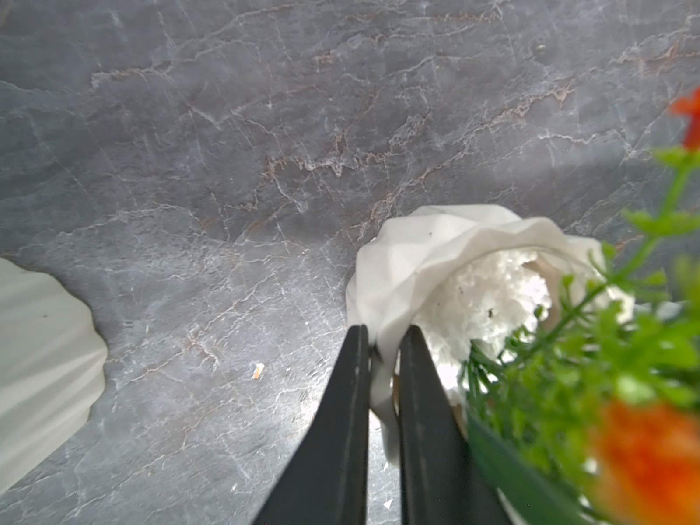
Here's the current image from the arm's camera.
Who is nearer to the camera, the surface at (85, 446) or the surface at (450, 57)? the surface at (85, 446)
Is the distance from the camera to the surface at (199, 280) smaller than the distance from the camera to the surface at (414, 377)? nope
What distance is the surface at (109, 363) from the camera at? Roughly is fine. ~14 cm
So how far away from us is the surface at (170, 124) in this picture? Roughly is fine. ~15 cm
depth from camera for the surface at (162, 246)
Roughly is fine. ~15 cm
